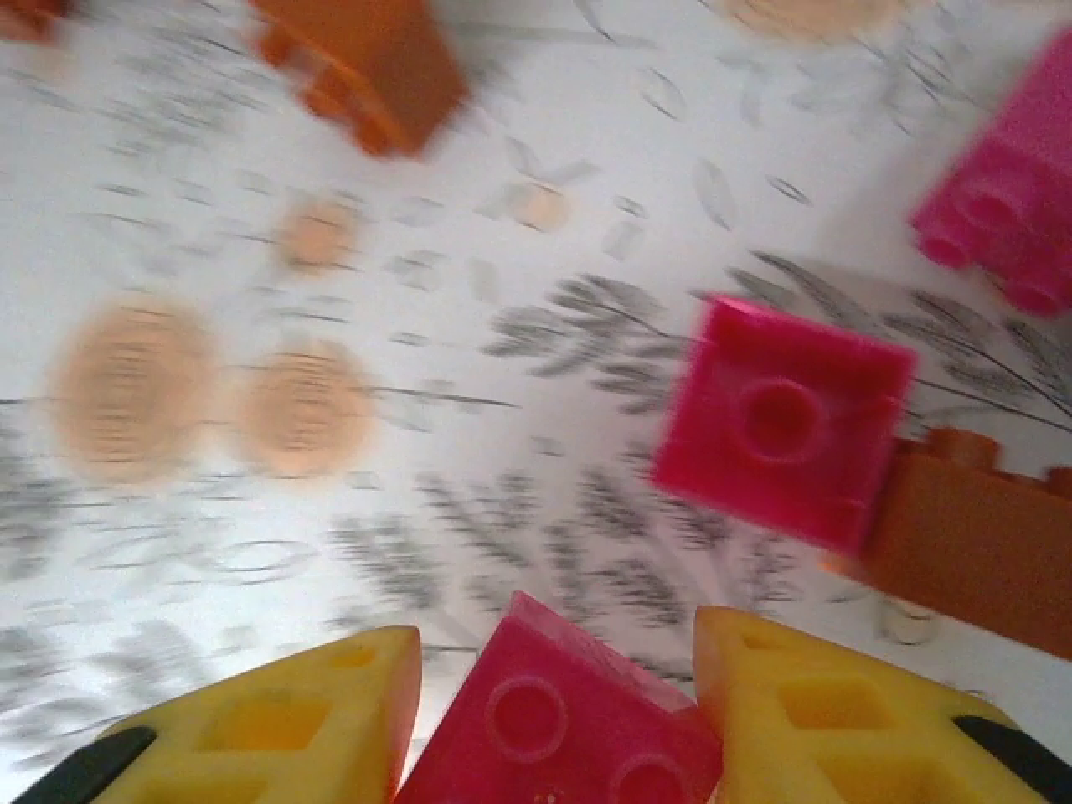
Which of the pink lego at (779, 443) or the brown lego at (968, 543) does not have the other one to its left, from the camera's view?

the pink lego

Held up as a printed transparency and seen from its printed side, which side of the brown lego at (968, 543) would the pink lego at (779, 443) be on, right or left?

left

